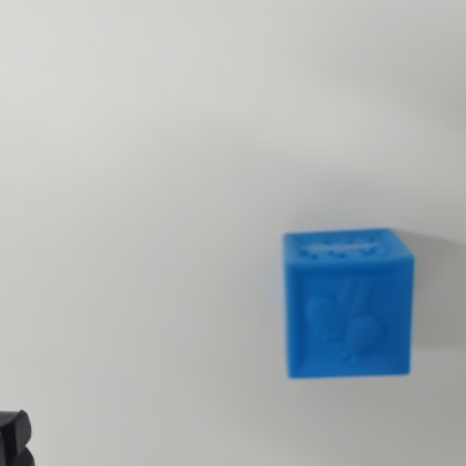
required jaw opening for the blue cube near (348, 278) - 5.4 cm.
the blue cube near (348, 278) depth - 24.9 cm.
